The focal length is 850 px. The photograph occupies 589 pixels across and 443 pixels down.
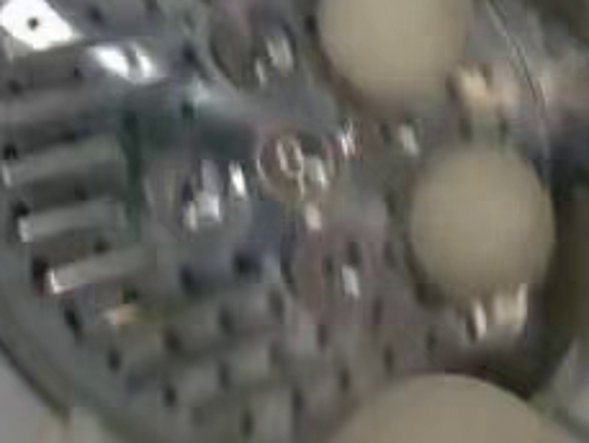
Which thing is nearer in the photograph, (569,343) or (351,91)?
(569,343)

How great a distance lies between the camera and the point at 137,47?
385mm

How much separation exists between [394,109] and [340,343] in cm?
11.5

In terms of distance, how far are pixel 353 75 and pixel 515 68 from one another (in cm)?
8.8

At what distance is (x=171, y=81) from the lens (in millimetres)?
387

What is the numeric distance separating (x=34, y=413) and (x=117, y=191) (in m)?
0.18

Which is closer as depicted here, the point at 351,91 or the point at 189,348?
the point at 189,348

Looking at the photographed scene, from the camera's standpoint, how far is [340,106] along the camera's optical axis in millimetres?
409

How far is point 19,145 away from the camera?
361 mm

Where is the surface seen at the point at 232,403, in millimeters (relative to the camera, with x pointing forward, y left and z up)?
(367, 26, -79)

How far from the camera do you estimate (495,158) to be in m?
0.41

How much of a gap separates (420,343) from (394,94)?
0.12m

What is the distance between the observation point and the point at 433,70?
393 mm

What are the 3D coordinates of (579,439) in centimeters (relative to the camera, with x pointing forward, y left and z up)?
(59.6, -21.2, -16.0)

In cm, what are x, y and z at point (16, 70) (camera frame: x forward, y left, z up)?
(36.6, 10.9, 5.9)

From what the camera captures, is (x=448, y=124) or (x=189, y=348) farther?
(x=448, y=124)

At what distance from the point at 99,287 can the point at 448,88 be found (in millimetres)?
189

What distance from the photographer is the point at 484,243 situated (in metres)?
0.39

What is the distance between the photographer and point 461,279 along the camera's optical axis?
1.282 feet

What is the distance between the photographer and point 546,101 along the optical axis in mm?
419

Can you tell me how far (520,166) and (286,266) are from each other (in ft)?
0.41
